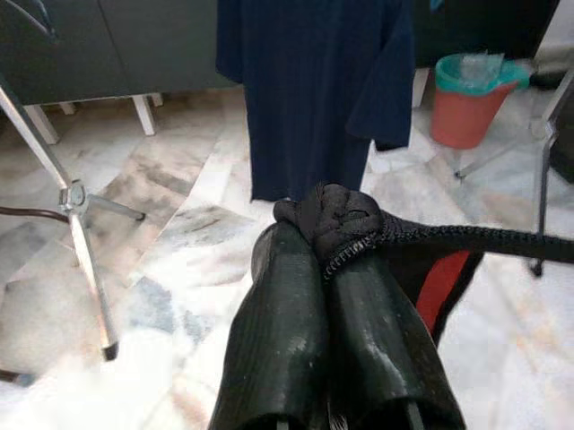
- Checking: how far is the surface at (344, 30) from my camera right now, in centimetres?
- 50.1 cm
- Estimate the distance between the camera and the surface at (169, 300). (Unit: centimetres)
- 91.0 cm
- How far away from the viewer does the surface at (489, 210) sit, in centimetres?
- 108.5 cm
- Of the surface at (331, 227) and the surface at (505, 197), which one is farther from the camera?
- The surface at (505, 197)
- Which would the camera see as farther away: the surface at (120, 302) or the surface at (115, 404)?
- The surface at (120, 302)
- Straight-line distance, the surface at (169, 300) to the surface at (489, 210), in centimetres?
- 95.0 cm
